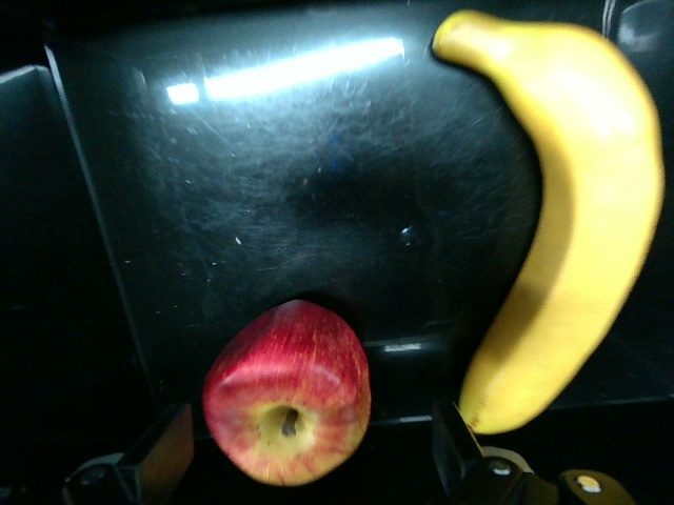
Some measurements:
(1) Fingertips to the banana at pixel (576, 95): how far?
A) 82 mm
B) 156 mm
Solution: B
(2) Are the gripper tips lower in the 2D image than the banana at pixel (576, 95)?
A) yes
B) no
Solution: A
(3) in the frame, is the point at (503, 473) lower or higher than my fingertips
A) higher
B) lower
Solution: B
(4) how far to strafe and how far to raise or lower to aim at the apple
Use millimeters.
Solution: Left by 9 mm, up by 15 mm
